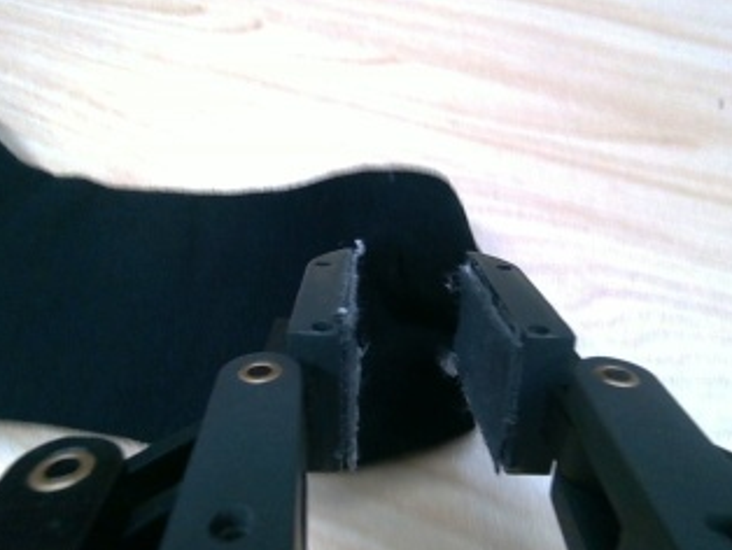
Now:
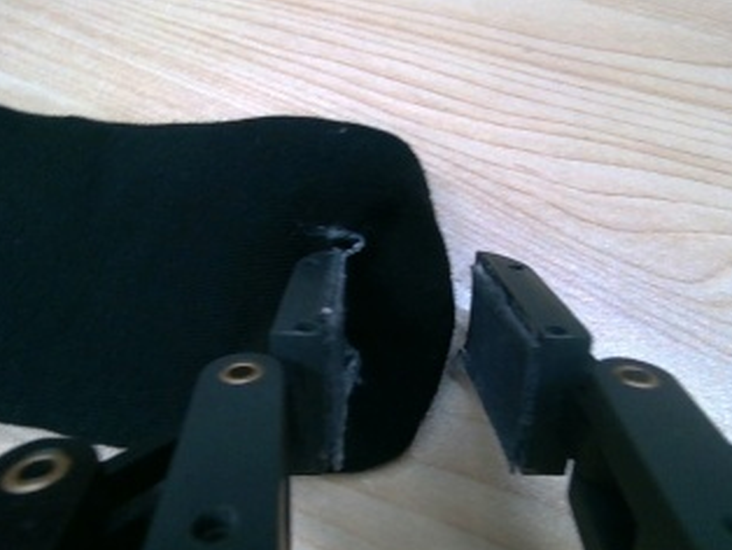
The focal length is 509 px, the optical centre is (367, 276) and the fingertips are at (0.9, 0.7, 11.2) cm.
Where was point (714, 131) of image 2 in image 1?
[595, 190]
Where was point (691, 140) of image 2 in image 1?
[577, 197]
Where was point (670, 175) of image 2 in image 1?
[559, 226]
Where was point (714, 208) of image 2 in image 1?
[591, 252]
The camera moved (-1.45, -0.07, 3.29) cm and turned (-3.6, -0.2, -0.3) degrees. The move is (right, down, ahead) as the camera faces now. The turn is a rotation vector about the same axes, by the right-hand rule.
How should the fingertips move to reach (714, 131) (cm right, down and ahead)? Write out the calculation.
In image 1: (595, 190)
Lens distortion: small
Corrected for the turn = (595, 190) rotated by (3.6, 0.2, 0.3) degrees = (601, 158)
Disparity in x = 601 - 714 = -113 px
Pixels from centre = 601 - 367 = 234 px
Depth = (focal length × move right - pixels from centre × move ahead) / disparity = (509 × (-1.45) - 234 × 3.29) / (-113) = (-738.05 - 769.86) / (-113) = -1507.91 / (-113) = 13.3 cm
Right of the camera = (x - centre x) × depth / focal length = (714 - 367) × 13.3 / 509 = 9.1 cm
Down from the camera = (y - centre y) × depth / focal length = (131 - 276) × 13.3 / 509 = -3.8 cm
From the fingertips = (right, down, depth) - fingertips = (9.1, -3.8, 13.3) - (0.9, 0.7, 11.2) = (8.2, -4.5, 2.1) cm
Between the fingers? no
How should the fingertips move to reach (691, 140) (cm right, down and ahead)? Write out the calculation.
In image 1: (577, 197)
Lens distortion: small
Corrected for the turn = (577, 197) rotated by (3.6, 0.2, 0.3) degrees = (582, 165)
Disparity in x = 582 - 691 = -109 px
Pixels from centre = 582 - 367 = 215 px
Depth = (focal length × move right - pixels from centre × move ahead) / disparity = (509 × (-1.45) - 215 × 3.29) / (-109) = (-738.05 - 707.35) / (-109) = -1445.4 / (-109) = 13.3 cm
Right of the camera = (x - centre x) × depth / focal length = (691 - 367) × 13.3 / 509 = 8.5 cm
Down from the camera = (y - centre y) × depth / focal length = (140 - 276) × 13.3 / 509 = -3.6 cm
From the fingertips = (right, down, depth) - fingertips = (8.5, -3.6, 13.3) - (0.9, 0.7, 11.2) = (7.6, -4.3, 2.1) cm
Between the fingers? no
